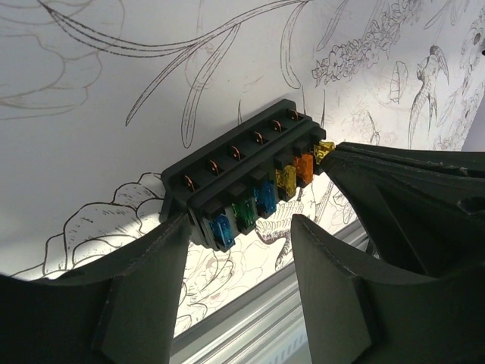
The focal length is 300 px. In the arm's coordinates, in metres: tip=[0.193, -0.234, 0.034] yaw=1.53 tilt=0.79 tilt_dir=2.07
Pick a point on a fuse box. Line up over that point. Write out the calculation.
Fuse box: at (235, 162)
Going straight down, the gripper lands at: (230, 218)
Offset right in the image ≈ 0.012 m
Offset up in the image ≈ 0.024 m
Image right, in the arm's axes = (cos(yaw), sin(yaw)) = (cos(1.53), sin(1.53)) = (0.041, 0.999)
Image up, in the arm's axes = (-sin(yaw), cos(yaw)) = (-0.999, 0.041)
Move = offset right × image right + offset up × image up = 0.012 × (0.041, 0.999) + 0.024 × (-0.999, 0.041) = (-0.023, 0.013) m
Target = tip + move = (0.193, -0.234) + (-0.023, 0.013) = (0.170, -0.221) m
Distance to move = √((-0.023)² + 0.013²) = 0.026 m
Lined up before moving (within 0.02 m)? 0.026 ≥ 0.02, so no
